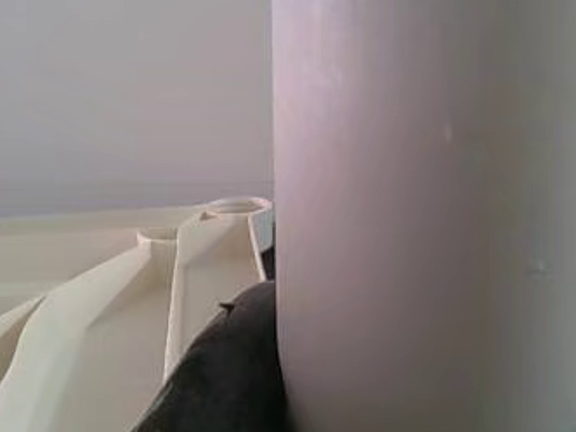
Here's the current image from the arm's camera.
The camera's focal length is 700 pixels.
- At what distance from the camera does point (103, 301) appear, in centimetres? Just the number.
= 39.1
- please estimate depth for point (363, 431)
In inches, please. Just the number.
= 2.5
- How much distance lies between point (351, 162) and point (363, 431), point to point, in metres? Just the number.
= 0.025
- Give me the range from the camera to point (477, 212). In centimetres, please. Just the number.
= 5.6
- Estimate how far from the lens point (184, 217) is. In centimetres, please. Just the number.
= 48.5
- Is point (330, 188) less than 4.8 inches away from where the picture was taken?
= Yep.
